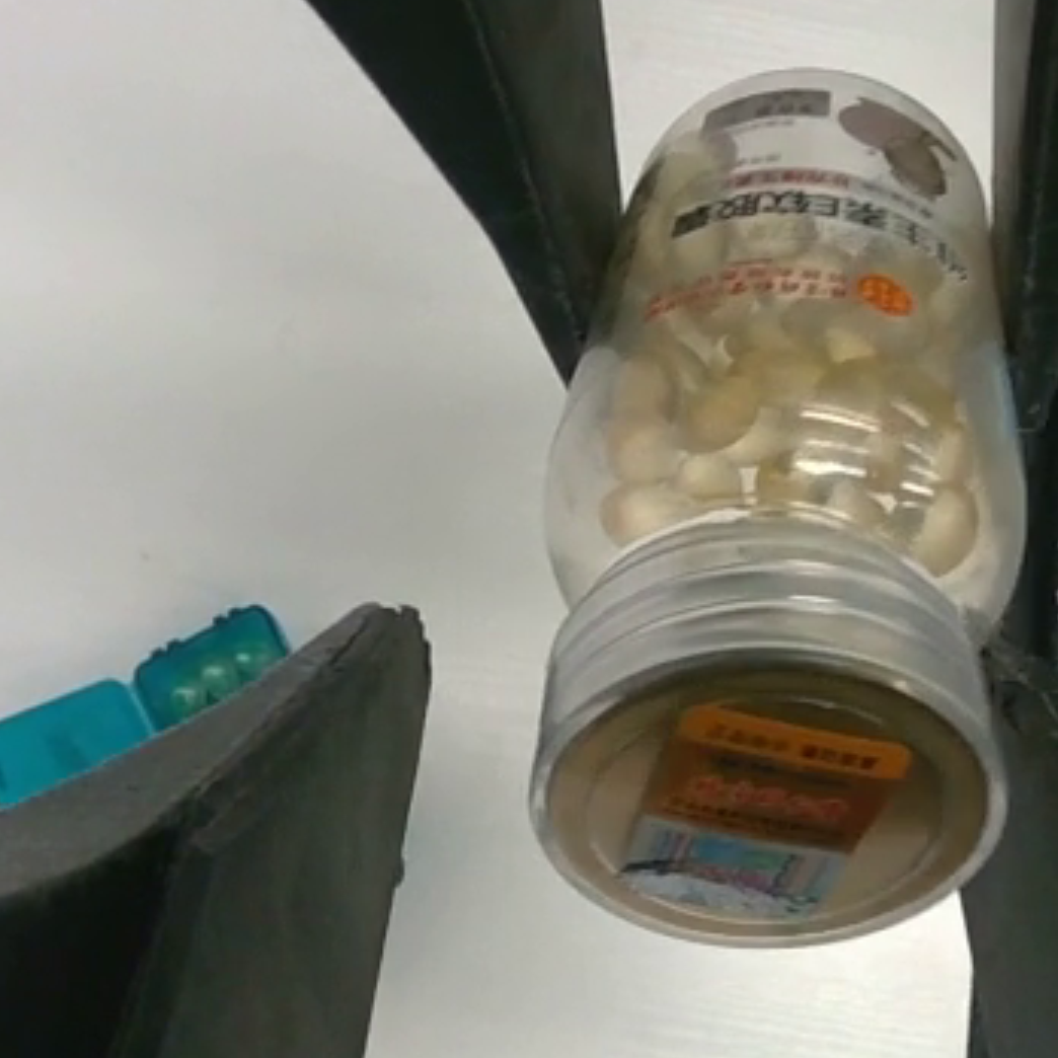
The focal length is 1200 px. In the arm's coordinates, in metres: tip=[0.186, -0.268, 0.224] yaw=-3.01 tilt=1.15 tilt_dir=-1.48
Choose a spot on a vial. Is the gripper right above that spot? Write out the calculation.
Vial: pixel (782, 487)
Spot straight below the gripper: (675, 639)
Offset right in the image ≈ 0.006 m
Offset up in the image ≈ 0.006 m
Image right, in the arm's axes = (cos(yaw), sin(yaw)) = (cos(-3.01), sin(-3.01)) = (-0.991, -0.131)
Image up, in the arm's axes = (-sin(yaw), cos(yaw)) = (0.131, -0.991)
Move = offset right × image right + offset up × image up = 0.006 × (-0.991, -0.131) + 0.006 × (0.131, -0.991) = (-0.005, -0.007) m
Target = tip + move = (0.186, -0.268) + (-0.005, -0.007) = (0.181, -0.275) m
Length of the move = √((-0.005)² + (-0.007)²) = 0.009 m
Lined up (within 0.02 m)? 0.009 < 0.02, so yes
